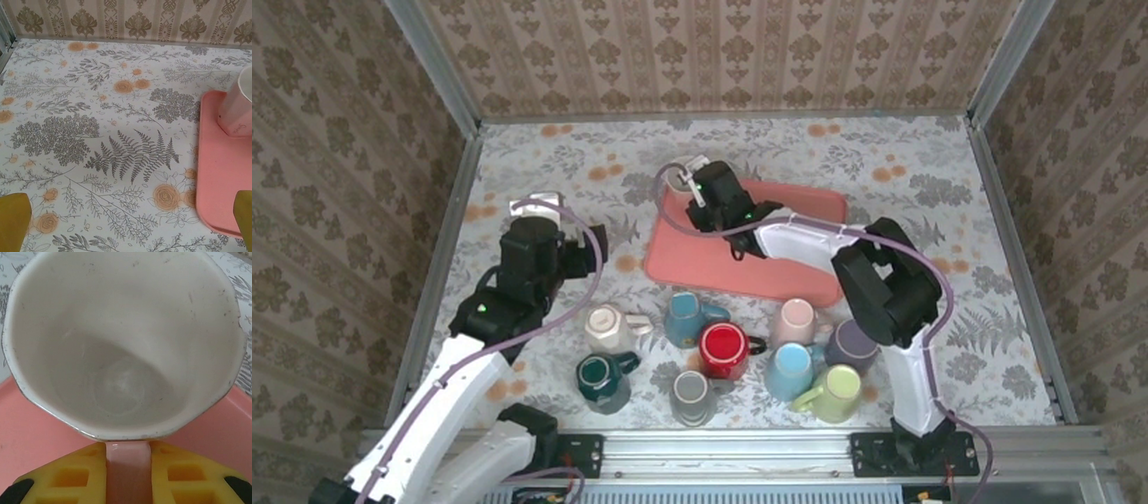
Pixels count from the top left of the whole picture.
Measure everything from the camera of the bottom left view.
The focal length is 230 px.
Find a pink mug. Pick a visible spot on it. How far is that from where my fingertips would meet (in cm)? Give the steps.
Where the fingertips would meet: at (127, 452), depth ≈ 9.3 cm
Pink mug: at (123, 329), depth ≈ 12.9 cm
Forward = object depth − fingertip depth = 12.9 − 9.3 = 3.6 cm
Right of the fingertips ≈ -0.2 cm
Down from the fingertips ≈ -5.5 cm
Total distance = √(forward² + right² + down²) = √(3.6² + (-0.2)² + (-5.5)²) = 6.6 cm
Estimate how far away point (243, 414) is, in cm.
19.3
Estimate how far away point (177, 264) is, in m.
0.10
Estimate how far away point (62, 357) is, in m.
0.11
